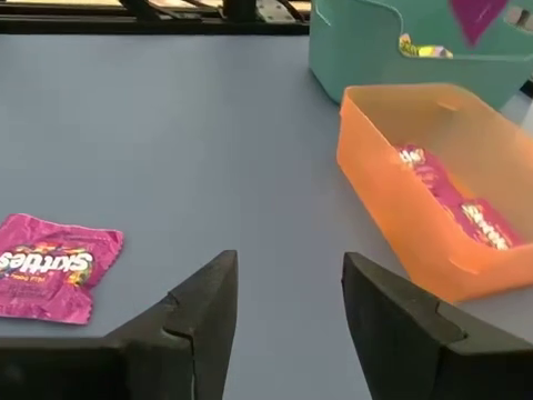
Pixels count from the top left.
to get to the orange bin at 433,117, which way does the gripper go and how far on each axis
In millimetres, please.
Move 156mm right, 9mm up and 258mm forward.
In gripper-forward terms, how far away is the magenta-pink candy packet at 47,260 from the tips (millimetres)?
About 101mm, forward only.
Tell me the sideways distance I'd have to cover to line up with the magenta-pink candy packet at 47,260. In millimetres, please.
144mm left, approximately.
